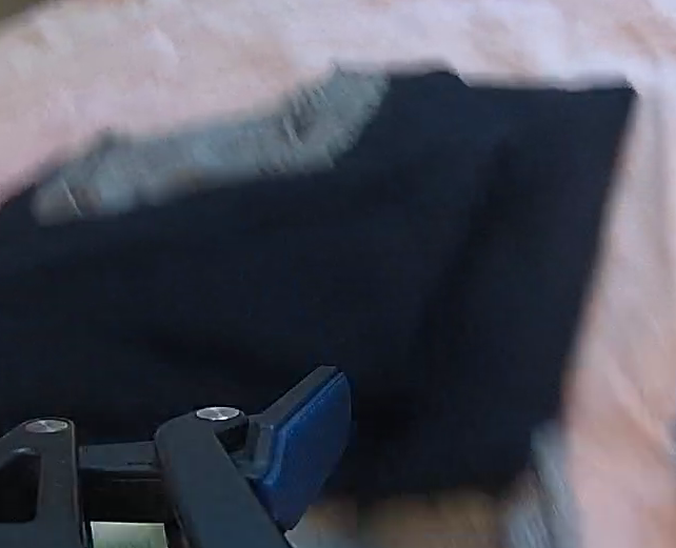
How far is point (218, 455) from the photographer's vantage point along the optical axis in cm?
9.1

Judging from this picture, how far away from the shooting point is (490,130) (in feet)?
0.803

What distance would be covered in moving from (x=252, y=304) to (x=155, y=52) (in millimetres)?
315

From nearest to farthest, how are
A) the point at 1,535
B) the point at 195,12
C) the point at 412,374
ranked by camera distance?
the point at 1,535 < the point at 412,374 < the point at 195,12

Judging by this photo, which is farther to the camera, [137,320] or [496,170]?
[137,320]

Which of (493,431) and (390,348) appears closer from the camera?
(493,431)

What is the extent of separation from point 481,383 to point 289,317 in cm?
6.6

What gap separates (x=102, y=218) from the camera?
1.102ft

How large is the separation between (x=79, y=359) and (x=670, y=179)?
0.668ft

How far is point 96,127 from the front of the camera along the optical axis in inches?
17.72

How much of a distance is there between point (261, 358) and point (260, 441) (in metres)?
0.116

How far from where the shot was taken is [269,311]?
9.04 inches

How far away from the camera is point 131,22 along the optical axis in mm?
577

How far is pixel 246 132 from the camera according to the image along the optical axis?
351 millimetres

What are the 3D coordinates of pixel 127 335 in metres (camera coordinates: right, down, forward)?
(-0.072, 0.021, 0.262)

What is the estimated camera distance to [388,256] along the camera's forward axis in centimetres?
21.9

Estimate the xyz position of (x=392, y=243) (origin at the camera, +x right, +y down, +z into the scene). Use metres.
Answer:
(0.015, -0.009, 0.222)

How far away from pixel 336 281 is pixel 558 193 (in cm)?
6.8

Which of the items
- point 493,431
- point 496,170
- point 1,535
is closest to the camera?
point 1,535

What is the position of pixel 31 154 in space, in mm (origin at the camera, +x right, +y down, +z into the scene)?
(-201, -71, 477)

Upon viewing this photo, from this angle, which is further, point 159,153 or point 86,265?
point 159,153

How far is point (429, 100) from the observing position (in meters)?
0.297

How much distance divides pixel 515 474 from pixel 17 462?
11.0 centimetres
